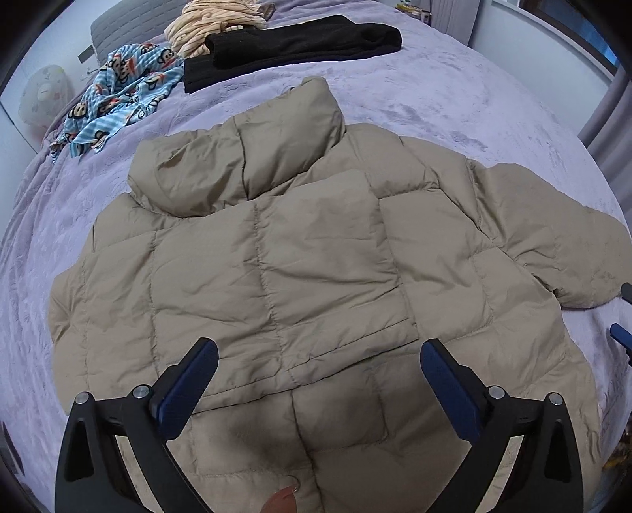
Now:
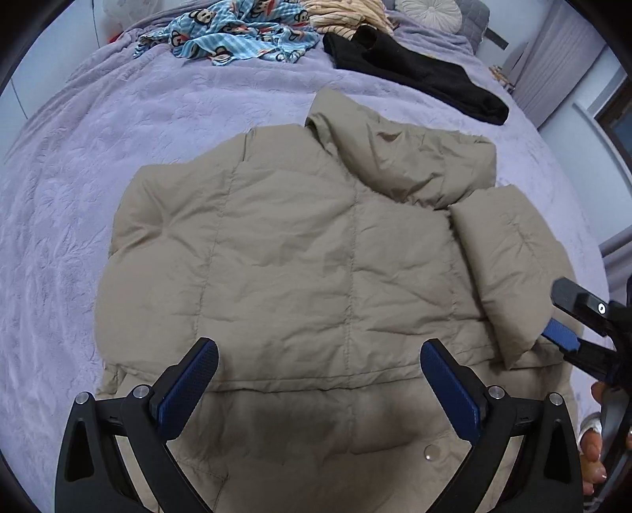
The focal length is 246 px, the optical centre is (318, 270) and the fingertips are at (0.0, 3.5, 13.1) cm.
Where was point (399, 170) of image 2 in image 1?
[187, 188]
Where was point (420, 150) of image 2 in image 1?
[218, 147]
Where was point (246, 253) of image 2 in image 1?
[97, 324]
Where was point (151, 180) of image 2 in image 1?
[54, 291]
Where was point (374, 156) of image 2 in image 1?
[162, 190]
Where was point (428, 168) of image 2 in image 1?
[222, 163]
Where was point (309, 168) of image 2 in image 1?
[125, 233]
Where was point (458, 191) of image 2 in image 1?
[266, 165]
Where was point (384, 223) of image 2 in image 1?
[172, 255]
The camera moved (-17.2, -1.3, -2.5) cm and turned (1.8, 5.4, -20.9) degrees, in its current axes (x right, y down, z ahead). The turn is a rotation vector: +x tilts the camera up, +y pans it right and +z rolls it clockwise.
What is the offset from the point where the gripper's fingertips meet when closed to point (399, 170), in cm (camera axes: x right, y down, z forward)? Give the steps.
Same point in image 1: (187, 188)
Lens distortion: too large to triangulate
Depth by eye: about 20.3 cm
Right of the camera: about 7.4 cm
Down from the camera: about -9.1 cm
From the fingertips = (right, down, depth) - fingertips = (7.4, -9.1, 20.3) - (0.0, 3.5, 13.1) = (7.4, -12.6, 7.2) cm
Between the fingers? no
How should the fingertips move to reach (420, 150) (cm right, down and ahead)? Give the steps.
Same point in image 1: (218, 147)
Lens distortion: too large to triangulate
Depth by eye: about 21.2 cm
Right of the camera: about 10.3 cm
Down from the camera: about -12.1 cm
From the fingertips = (right, down, depth) - fingertips = (10.3, -12.1, 21.2) - (0.0, 3.5, 13.1) = (10.3, -15.6, 8.1) cm
Between the fingers? no
